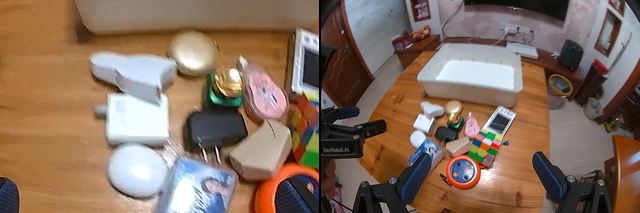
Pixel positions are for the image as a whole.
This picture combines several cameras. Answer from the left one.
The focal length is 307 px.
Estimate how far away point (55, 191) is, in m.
0.269
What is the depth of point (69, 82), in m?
0.315
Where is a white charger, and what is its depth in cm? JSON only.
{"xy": [138, 118], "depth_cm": 27.4}
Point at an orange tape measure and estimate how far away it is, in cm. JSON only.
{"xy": [267, 197], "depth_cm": 24.2}
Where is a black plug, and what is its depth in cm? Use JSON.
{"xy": [212, 130], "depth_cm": 27.4}
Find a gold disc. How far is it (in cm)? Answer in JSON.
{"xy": [193, 58], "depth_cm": 31.3}
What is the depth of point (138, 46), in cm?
33.5
